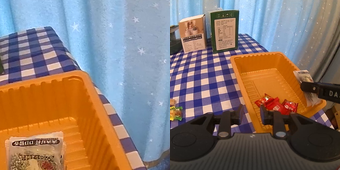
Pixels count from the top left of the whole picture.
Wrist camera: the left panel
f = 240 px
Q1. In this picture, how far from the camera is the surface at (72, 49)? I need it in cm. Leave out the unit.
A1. 86.3

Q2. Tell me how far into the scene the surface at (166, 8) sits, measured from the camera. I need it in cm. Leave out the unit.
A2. 72.8

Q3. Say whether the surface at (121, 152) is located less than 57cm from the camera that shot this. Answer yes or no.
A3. yes

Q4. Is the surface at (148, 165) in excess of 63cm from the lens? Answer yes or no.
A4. yes

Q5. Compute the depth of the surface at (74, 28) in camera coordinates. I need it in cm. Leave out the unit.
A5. 82.4

